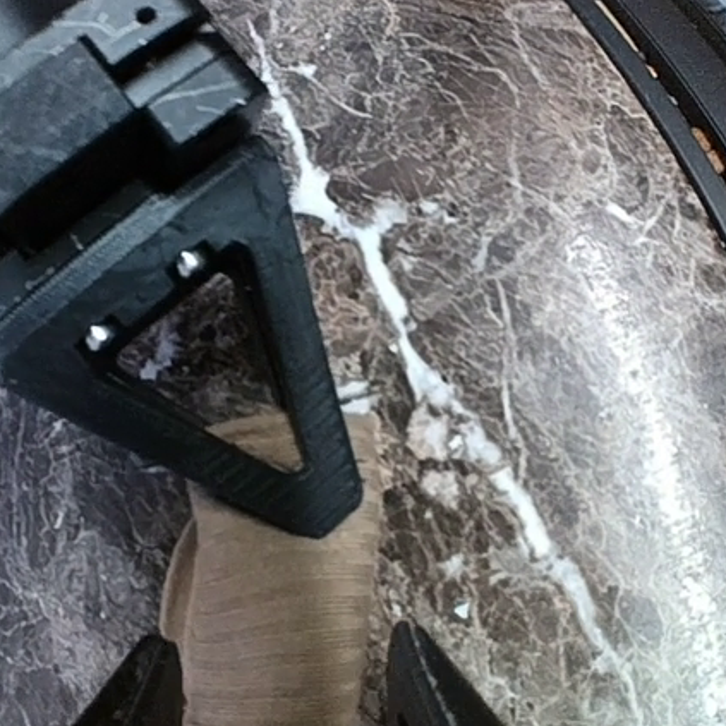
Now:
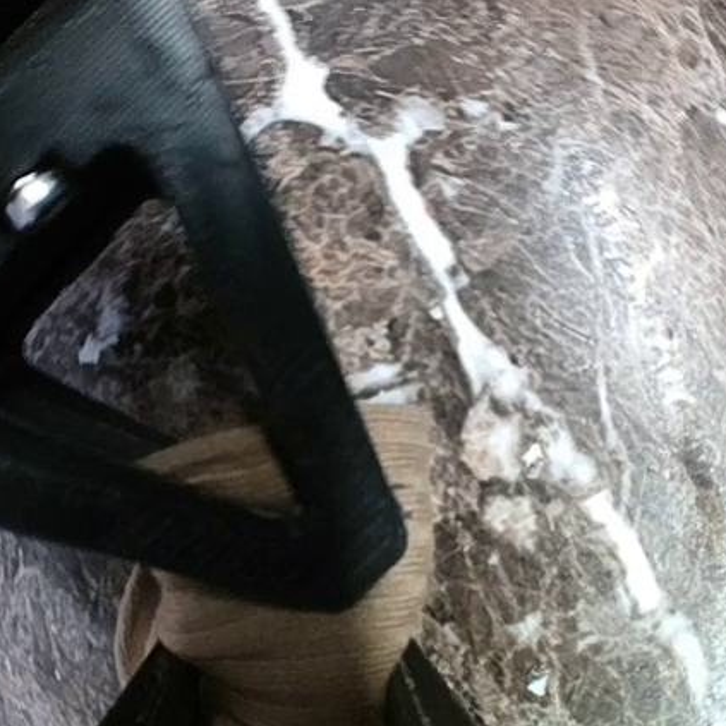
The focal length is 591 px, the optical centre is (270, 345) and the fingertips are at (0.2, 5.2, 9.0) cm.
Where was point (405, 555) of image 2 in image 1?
[361, 506]
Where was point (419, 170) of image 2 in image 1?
[387, 251]
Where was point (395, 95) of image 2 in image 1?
[375, 197]
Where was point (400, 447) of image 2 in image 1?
[361, 439]
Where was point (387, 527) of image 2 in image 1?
[352, 487]
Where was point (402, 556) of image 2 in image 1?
[359, 506]
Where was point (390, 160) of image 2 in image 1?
[368, 244]
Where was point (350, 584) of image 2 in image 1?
[328, 519]
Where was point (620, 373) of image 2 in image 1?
[519, 388]
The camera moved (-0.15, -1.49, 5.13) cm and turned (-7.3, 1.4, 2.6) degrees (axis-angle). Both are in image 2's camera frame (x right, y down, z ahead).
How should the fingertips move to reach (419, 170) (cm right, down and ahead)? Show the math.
Same point in image 1: (387, 251)
Lens distortion: small
Without the rotation = (387, 251) rotated by (7.3, -1.4, -2.6) degrees = (369, 167)
Parallax in x = 369 − 419 = -50 px
Pixels from centre = 369 − 270 = 99 px
Depth = (focal length × move right − pixels from centre × move ahead) / parallax = (591 × (-0.15) − 99 × 5.13) / (-50) = (-88.65 − 507.87) / (-50) = -596.52 / (-50) = 11.9 cm
Right of the camera ≈ 3.2 cm
Down from the camera ≈ -3.7 cm
Offset = (right, down, depth) − fingertips = (3.2, -3.7, 11.9) − (0.2, 5.2, 9.0) = (3.0, -8.9, 2.9) cm
Between the fingers? no
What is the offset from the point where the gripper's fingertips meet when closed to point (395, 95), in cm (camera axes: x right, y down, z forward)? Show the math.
Same point in image 1: (375, 197)
Lens distortion: too large to triangulate
Depth ≈ 11.6 cm
Right of the camera ≈ 2.7 cm
Down from the camera ≈ -5.3 cm
Offset = (right, down, depth) − fingertips = (2.7, -5.3, 11.6) − (0.2, 5.2, 9.0) = (2.5, -10.5, 2.6) cm
Between the fingers? no
